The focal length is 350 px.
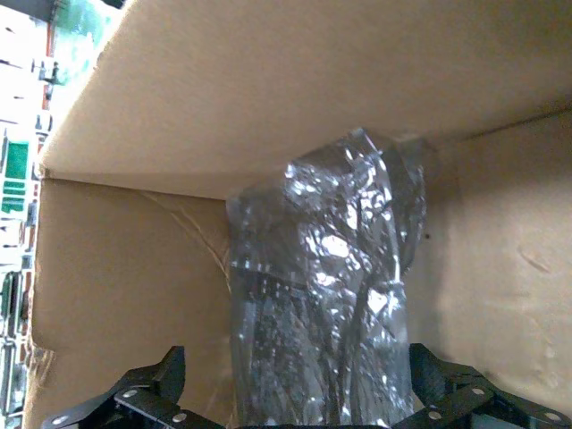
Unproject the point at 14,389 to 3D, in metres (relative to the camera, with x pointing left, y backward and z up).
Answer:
(3.982, -5.144, -2.614)

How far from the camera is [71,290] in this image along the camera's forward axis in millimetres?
210

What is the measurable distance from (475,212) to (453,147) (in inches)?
1.41

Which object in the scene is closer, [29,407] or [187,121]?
[187,121]

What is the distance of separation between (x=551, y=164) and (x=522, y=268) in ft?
0.15

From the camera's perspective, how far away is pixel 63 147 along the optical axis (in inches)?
6.82

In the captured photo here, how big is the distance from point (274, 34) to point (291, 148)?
0.291ft

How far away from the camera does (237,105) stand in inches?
5.52

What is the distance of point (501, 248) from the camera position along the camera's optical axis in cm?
15.8

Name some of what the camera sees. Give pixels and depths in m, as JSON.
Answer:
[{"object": "anti-static bag", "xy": [325, 287], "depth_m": 0.203}]

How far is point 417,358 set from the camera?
0.16m

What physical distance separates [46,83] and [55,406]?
25.774 feet

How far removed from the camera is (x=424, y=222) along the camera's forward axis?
18.2 cm

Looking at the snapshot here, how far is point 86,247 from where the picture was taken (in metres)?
0.22

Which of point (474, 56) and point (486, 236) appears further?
point (486, 236)

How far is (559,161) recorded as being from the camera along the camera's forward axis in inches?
5.72

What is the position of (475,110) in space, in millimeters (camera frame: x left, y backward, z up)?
(-82, -149, 44)
